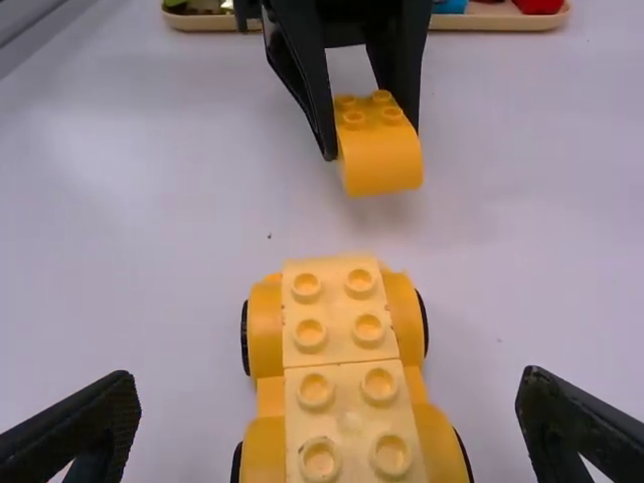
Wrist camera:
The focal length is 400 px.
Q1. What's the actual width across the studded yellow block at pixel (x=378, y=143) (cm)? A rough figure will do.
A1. 3cm

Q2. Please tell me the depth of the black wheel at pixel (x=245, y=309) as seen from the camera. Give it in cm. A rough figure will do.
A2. 13cm

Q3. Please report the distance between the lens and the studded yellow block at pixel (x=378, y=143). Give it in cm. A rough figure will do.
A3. 16cm

